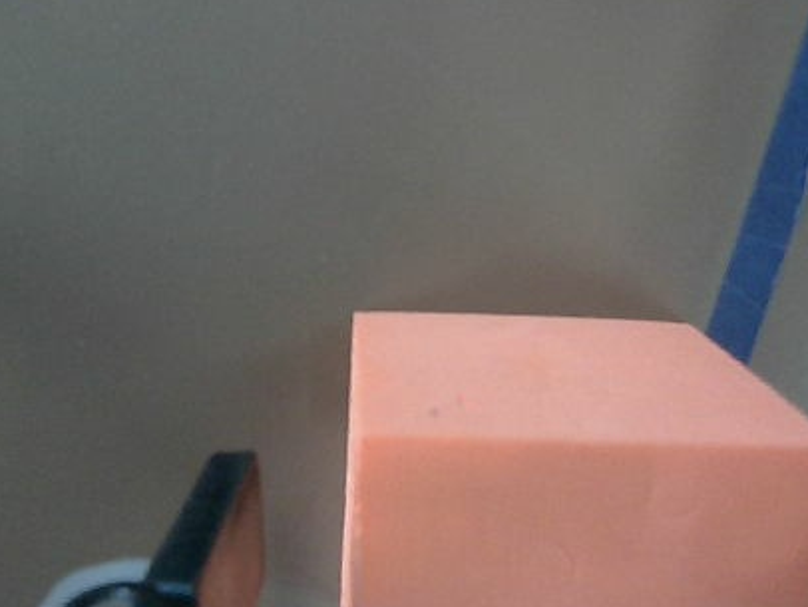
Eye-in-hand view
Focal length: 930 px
Measured at the fingertips, my distance to the block at x=590, y=508 is 0.048 m.
